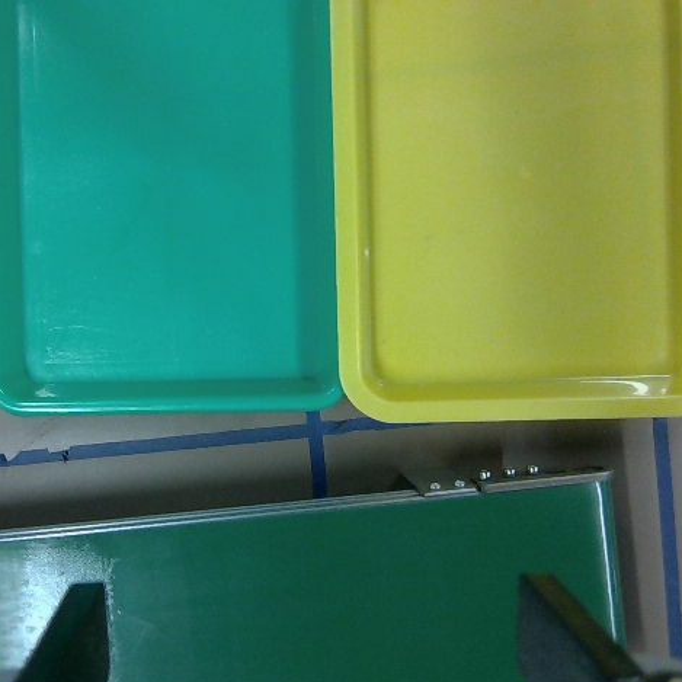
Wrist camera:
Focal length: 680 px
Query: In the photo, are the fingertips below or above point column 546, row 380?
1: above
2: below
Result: 2
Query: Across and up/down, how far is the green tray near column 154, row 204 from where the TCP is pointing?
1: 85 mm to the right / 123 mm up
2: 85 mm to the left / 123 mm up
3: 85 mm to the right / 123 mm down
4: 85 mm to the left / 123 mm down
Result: 2
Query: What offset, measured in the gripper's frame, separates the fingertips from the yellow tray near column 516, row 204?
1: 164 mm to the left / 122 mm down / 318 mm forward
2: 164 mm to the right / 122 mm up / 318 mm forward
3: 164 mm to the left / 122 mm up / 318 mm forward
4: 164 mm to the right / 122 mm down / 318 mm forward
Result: 2
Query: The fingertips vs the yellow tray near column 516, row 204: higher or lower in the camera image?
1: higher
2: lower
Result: 2
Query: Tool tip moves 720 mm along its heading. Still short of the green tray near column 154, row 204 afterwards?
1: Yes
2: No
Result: 2
